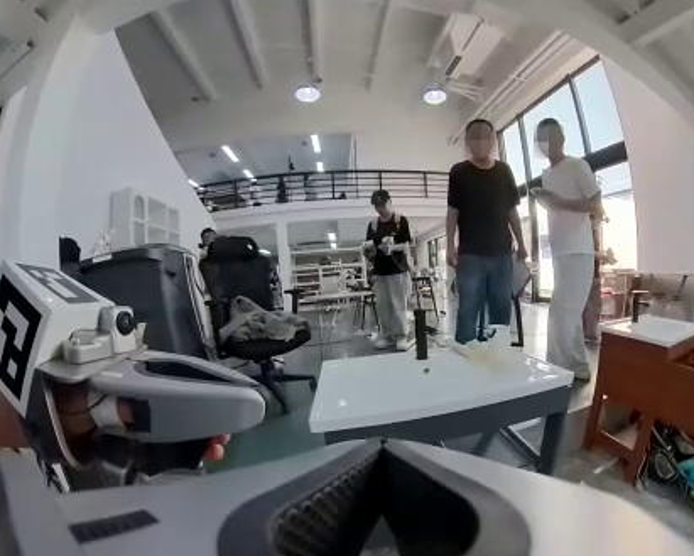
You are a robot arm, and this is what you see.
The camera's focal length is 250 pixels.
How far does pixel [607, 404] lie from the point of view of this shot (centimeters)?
Roughly 85.1 centimeters.

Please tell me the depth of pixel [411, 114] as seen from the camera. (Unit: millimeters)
Roughly 6149 millimeters.

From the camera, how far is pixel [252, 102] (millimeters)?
Maybe 5737 millimeters.

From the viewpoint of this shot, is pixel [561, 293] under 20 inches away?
no

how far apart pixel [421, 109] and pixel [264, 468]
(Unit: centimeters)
Estimated: 782.3 centimeters.

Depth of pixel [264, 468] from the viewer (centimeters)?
Estimated at 7.0 centimeters.

